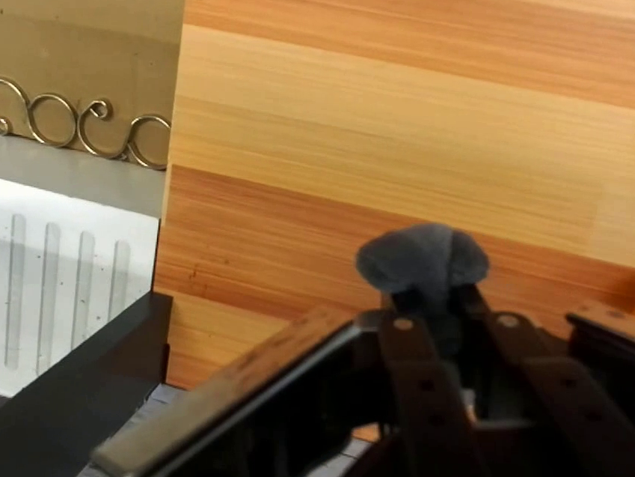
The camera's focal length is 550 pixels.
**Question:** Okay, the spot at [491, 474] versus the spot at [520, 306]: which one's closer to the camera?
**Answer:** the spot at [491, 474]

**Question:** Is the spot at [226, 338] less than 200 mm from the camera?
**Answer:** no

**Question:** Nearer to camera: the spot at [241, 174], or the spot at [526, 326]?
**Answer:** the spot at [526, 326]

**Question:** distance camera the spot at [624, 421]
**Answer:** 83 mm

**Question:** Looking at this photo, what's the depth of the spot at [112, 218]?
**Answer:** 268 mm

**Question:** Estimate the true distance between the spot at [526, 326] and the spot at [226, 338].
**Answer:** 179 mm

